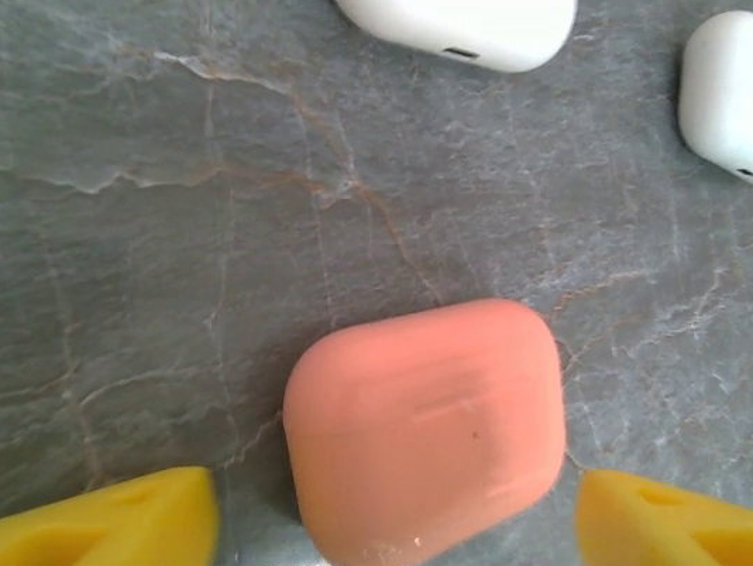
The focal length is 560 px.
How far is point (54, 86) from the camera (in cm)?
8.4
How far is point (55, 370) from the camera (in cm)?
8.4
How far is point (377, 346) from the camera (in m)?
0.095
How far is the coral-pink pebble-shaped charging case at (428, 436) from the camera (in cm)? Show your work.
Physical span: about 4.3 cm
Endpoints: (403, 316), (452, 545)
Span in the image = sqrt((452 - 403)^2 + (545 - 316)^2) = 234 px
Distance = focal length * physical span / span in the image = 560 * 4.3 / 234 = 10.3 cm
